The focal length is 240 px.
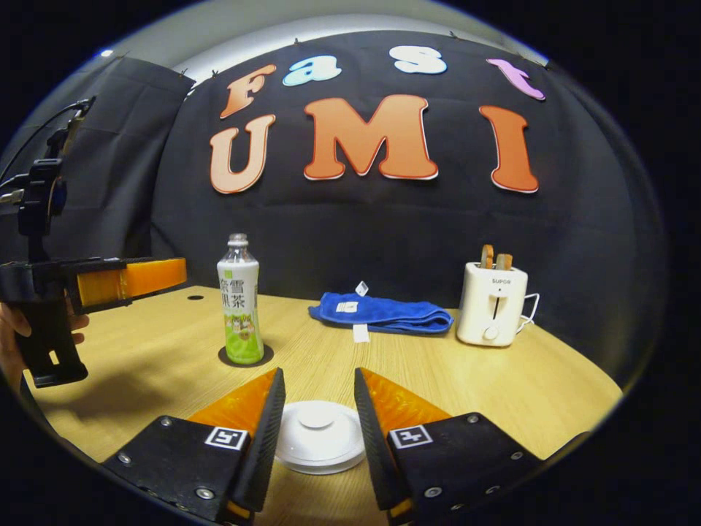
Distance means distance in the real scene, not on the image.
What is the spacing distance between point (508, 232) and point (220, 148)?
0.983 m

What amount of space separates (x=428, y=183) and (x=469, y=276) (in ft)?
0.933

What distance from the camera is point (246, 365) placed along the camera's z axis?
0.292 metres

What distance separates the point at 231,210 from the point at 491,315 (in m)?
0.794

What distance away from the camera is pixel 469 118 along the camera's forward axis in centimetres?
45.7

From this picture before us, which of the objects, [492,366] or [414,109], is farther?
[414,109]

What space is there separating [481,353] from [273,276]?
2.012 feet

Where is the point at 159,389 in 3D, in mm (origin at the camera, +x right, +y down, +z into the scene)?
(-239, 187, 181)

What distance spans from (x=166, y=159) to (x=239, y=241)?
3.328ft

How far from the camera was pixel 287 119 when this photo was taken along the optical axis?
0.603 meters

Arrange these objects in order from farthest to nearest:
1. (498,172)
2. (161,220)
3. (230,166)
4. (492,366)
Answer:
1. (161,220)
2. (230,166)
3. (498,172)
4. (492,366)

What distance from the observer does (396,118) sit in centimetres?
51.9

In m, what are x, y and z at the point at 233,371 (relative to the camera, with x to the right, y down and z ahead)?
(-0.163, 0.178, 0.270)

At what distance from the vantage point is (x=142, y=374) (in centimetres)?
19.5

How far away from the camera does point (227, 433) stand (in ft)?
0.178

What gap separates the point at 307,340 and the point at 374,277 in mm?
287

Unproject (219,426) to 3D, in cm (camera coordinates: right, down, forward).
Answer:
(-5.1, 7.8, 6.2)

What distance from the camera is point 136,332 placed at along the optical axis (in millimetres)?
319

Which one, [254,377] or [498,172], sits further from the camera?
[498,172]

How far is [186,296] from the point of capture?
0.622 m

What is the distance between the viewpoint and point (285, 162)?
623 mm

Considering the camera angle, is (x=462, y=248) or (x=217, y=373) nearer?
(x=217, y=373)

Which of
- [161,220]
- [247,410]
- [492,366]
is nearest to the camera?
[247,410]
